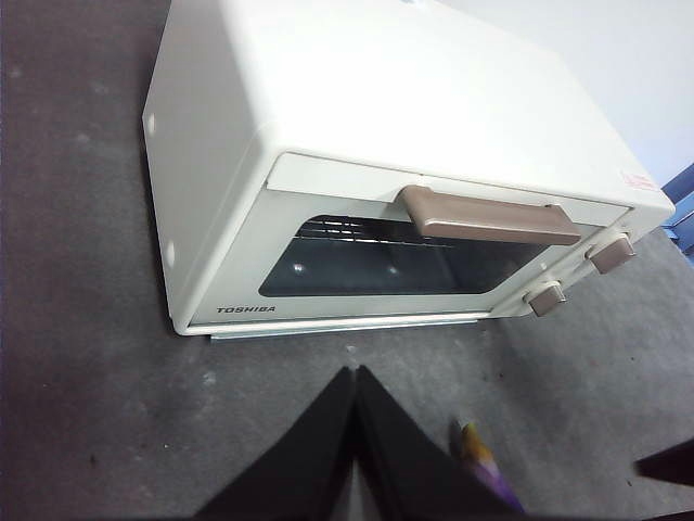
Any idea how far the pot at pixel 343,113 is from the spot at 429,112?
Not in the image
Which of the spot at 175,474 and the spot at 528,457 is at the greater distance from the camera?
The spot at 528,457
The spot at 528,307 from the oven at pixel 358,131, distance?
34.6 cm
